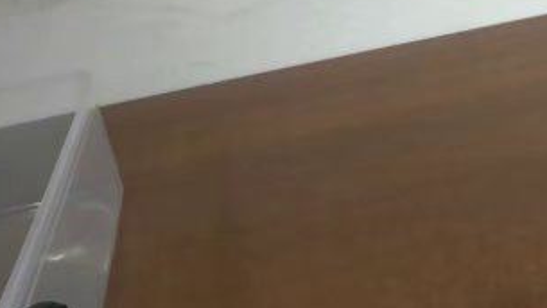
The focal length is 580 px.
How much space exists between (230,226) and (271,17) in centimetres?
27.3

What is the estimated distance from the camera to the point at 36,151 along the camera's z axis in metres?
0.473

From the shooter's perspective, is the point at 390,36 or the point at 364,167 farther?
the point at 390,36

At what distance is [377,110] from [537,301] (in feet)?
0.824

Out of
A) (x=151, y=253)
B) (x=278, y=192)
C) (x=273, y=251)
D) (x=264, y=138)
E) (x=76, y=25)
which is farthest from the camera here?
(x=76, y=25)

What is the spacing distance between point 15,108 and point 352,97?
0.355 m

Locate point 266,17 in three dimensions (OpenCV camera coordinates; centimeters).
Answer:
(-0.6, -14.4, 60.9)

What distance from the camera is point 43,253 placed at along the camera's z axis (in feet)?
0.898

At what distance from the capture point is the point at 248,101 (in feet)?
1.916

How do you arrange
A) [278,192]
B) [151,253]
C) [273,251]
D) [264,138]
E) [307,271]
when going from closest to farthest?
1. [307,271]
2. [273,251]
3. [151,253]
4. [278,192]
5. [264,138]

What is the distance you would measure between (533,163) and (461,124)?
79 mm

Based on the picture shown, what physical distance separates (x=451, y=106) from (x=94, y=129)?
28.6cm

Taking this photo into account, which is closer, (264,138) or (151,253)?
(151,253)

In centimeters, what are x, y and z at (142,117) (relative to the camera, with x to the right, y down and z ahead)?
(-12.7, -3.7, 60.2)

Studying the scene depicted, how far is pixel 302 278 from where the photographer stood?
1.176 ft

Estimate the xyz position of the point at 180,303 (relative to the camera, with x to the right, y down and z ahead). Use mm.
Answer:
(-54, 89, 365)

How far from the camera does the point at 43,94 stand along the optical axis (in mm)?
640

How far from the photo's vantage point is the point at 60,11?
59.8 cm

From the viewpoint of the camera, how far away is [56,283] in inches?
11.34

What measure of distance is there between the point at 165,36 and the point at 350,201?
30.3cm

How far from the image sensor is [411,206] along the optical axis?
390mm

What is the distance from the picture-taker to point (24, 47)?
0.614m

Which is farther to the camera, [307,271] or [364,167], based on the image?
[364,167]
